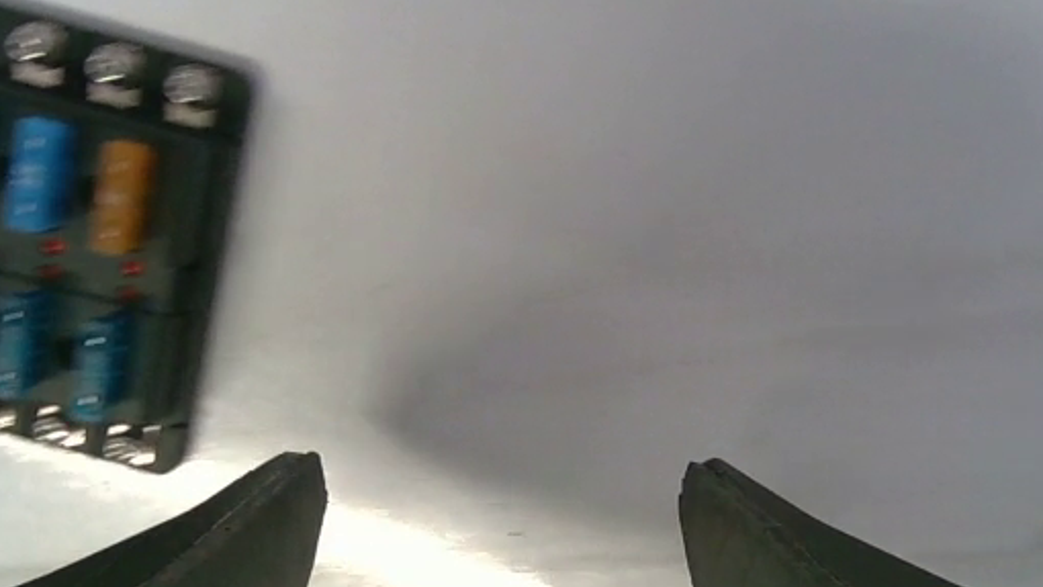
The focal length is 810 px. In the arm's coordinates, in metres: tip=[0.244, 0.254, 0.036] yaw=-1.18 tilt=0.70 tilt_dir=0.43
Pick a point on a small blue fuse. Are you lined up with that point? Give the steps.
Small blue fuse: at (17, 367)
Going straight down, the gripper lands at: (495, 439)
Error right in the image ≈ -0.088 m
Error up in the image ≈ 0.020 m
Image right, in the arm's axes = (cos(yaw), sin(yaw)) = (cos(-1.18), sin(-1.18)) = (0.381, -0.925)
Image up, in the arm's axes = (-sin(yaw), cos(yaw)) = (0.925, 0.381)
Move = error right * image right + error up * image up = -0.088 * (0.381, -0.925) + 0.020 * (0.925, 0.381) = (-0.015, 0.089) m
Goal = tip + move = (0.244, 0.254) + (-0.015, 0.089) = (0.229, 0.343) m
Distance to move = sqrt((-0.015)^2 + 0.089^2) = 0.090 m
Lined up (within 0.02 m)? 0.090 >= 0.02, so no
